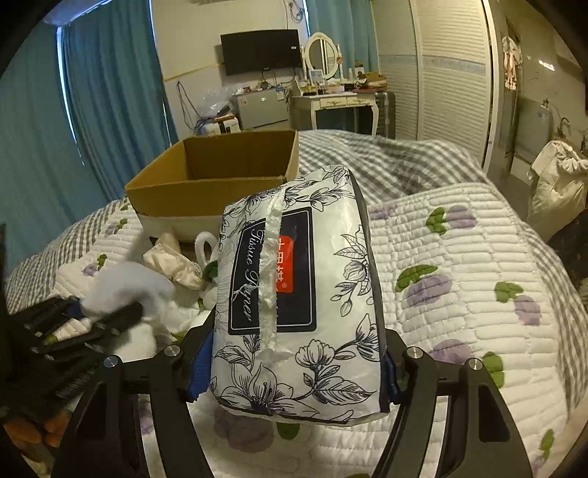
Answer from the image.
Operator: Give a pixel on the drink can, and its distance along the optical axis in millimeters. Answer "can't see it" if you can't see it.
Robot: can't see it
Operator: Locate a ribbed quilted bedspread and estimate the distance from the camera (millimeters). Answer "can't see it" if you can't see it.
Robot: (478, 257), 188 millimetres
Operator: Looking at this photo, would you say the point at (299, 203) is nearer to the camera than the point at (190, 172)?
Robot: yes
